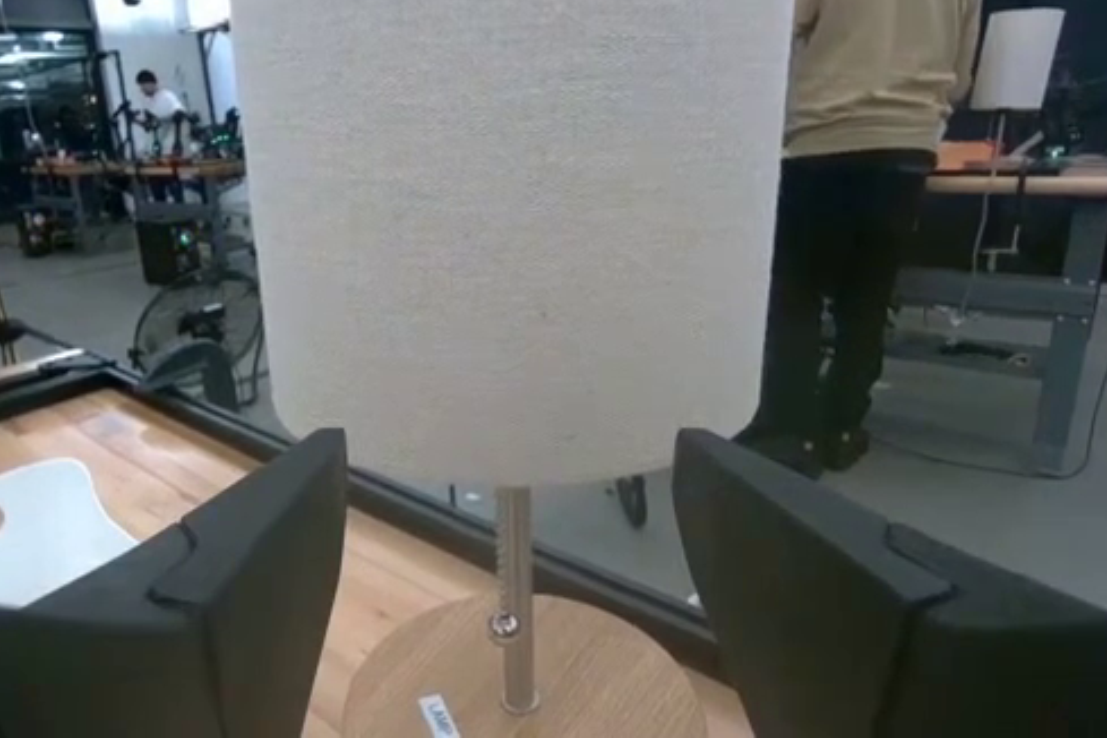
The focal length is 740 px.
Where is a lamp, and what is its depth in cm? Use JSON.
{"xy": [510, 80], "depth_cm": 17.1}
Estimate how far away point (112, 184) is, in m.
4.736
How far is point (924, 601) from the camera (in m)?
0.060
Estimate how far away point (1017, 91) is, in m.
1.912
